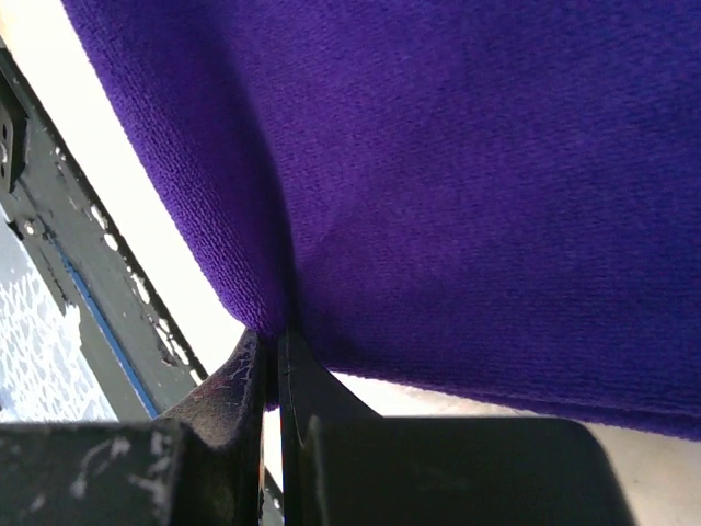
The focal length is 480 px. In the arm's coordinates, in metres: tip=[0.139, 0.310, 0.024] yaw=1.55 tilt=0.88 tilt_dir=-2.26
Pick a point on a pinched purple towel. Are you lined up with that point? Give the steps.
Pinched purple towel: pixel (450, 172)
Spot straight below the gripper: (293, 324)
Gap right in the picture ≈ 0.048 m
Gap up in the picture ≈ 0.055 m
Picture right, in the arm's axes = (cos(yaw), sin(yaw)) = (cos(1.55), sin(1.55)) = (0.021, 1.000)
Picture up, in the arm's axes = (-sin(yaw), cos(yaw)) = (-1.000, 0.021)
Move = gap right · picture right + gap up · picture up = 0.048 · (0.021, 1.000) + 0.055 · (-1.000, 0.021) = (-0.054, 0.049) m
Target = tip + move = (0.139, 0.310) + (-0.054, 0.049) = (0.085, 0.359) m
Length of the move = √((-0.054)² + 0.049²) = 0.073 m
Lined up (within 0.02 m)? 0.073 ≥ 0.02, so no
